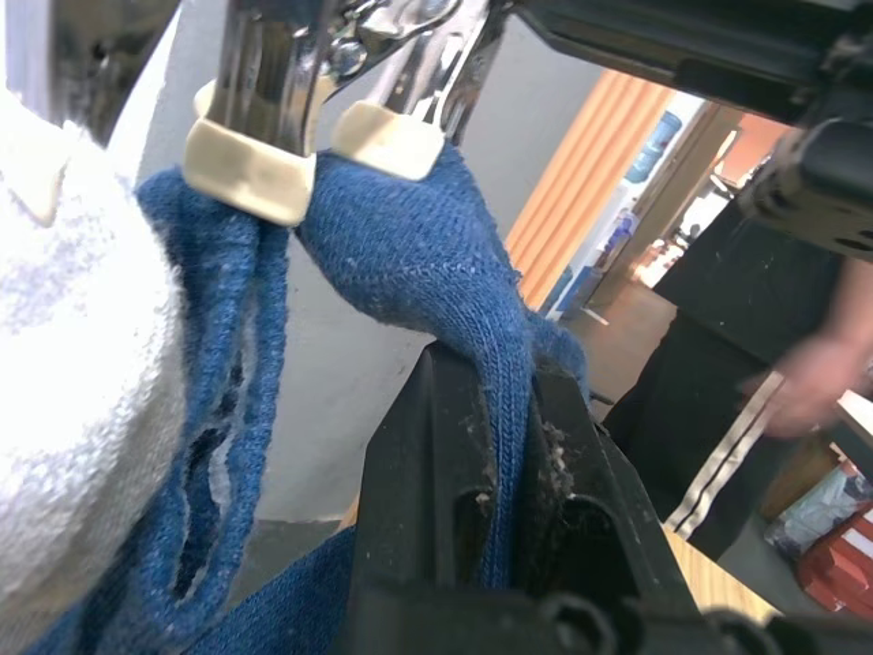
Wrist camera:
Q1. Depth reading at the cream-padded clip near column 389, row 137 in m? Digits only.
A1. 0.090

Q2. How long do you think the cream-padded clip near column 389, row 137 is in m? Digits only.
A2. 0.018

Q3. Estimate the real-world distance between the blue sock near column 411, row 246 and the cream-padded clip near column 389, row 137. Use m. Digits only.
A3. 0.022

